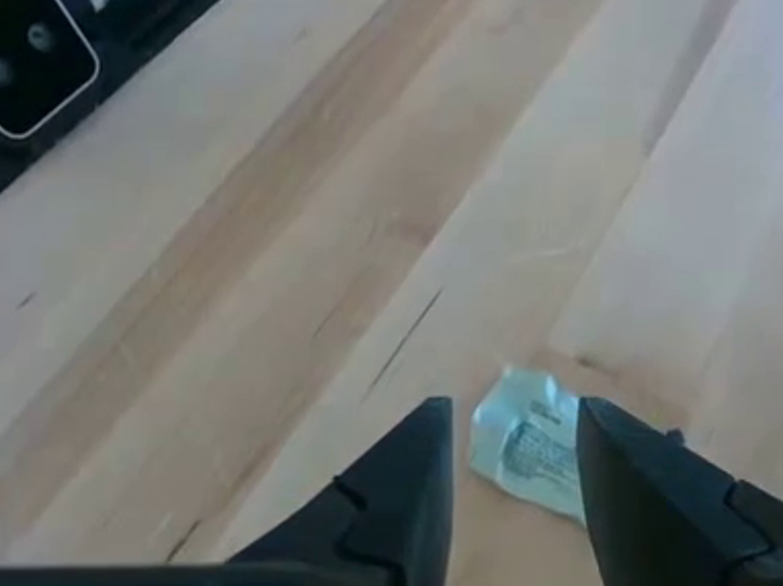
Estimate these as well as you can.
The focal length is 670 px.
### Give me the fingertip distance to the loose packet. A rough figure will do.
approx. 6 cm

